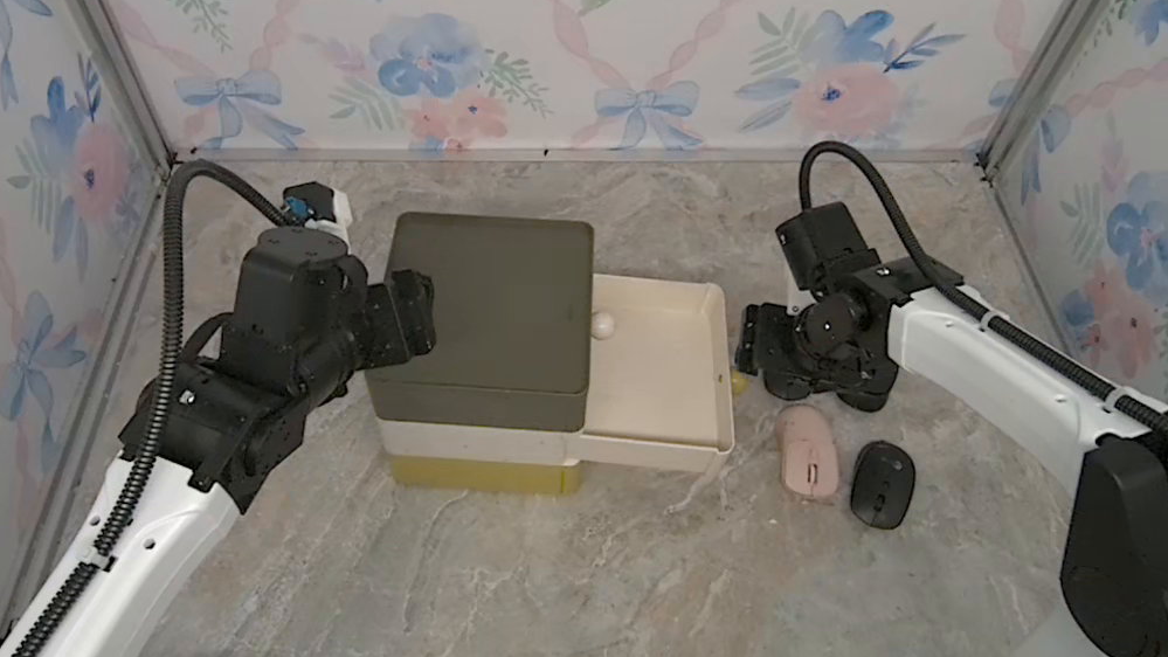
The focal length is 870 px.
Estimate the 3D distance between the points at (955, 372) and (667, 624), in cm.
40.7
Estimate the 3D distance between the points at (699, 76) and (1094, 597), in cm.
80.9
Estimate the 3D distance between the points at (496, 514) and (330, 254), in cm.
46.0
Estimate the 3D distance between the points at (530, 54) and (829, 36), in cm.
38.8
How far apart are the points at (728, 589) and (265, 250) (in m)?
0.590
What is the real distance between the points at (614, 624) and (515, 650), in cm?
9.9
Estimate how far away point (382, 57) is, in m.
1.155
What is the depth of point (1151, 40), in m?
0.973
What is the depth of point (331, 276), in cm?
54.9
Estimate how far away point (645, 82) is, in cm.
119.0
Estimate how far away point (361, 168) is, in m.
1.223
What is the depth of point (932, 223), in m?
1.168
